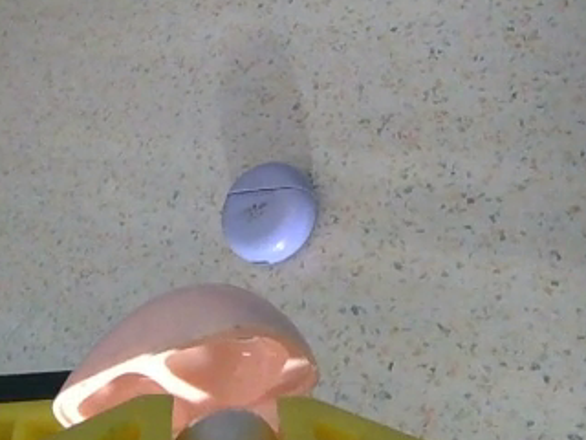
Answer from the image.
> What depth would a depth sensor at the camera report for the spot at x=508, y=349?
28.0 cm
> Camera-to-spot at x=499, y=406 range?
27.4 cm
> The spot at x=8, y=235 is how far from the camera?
47.8 cm
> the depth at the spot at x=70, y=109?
49.3 cm
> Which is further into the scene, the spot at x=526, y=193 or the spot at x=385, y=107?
the spot at x=385, y=107
